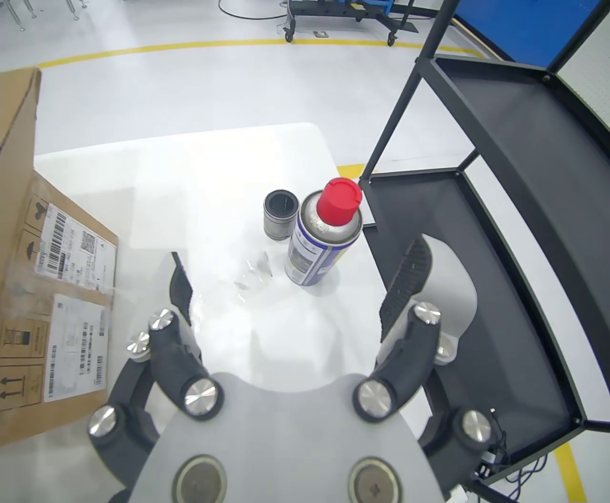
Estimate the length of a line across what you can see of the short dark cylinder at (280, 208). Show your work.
Real span ≈ 8.0 cm
Edges: (279, 241), (282, 189)
Span in the image = sqrt((282 - 279)^2 + (241 - 189)^2) = 52 px
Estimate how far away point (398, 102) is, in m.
0.466
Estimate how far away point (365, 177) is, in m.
0.692
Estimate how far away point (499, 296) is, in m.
0.581
